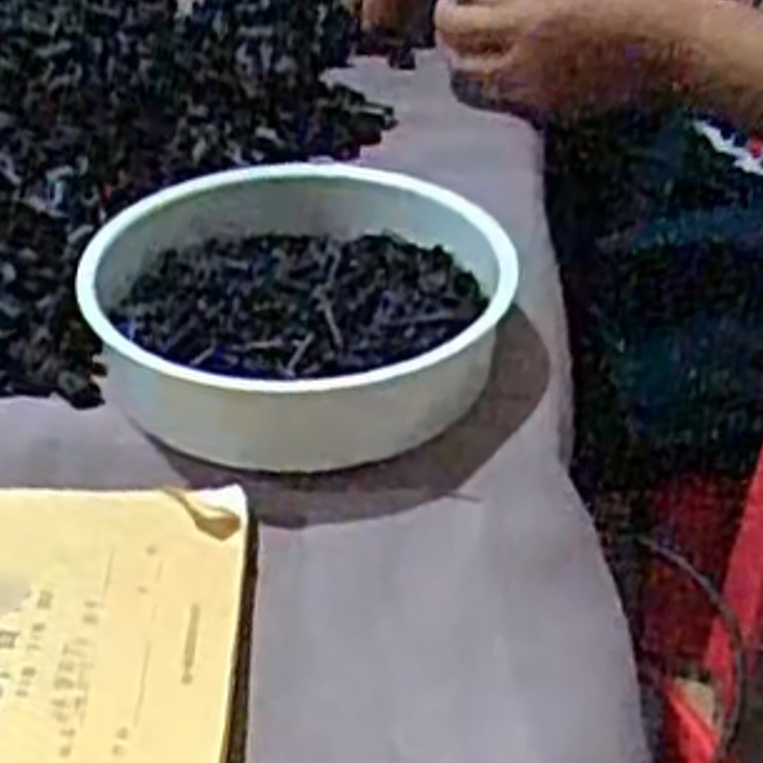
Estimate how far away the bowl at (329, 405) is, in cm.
59.5
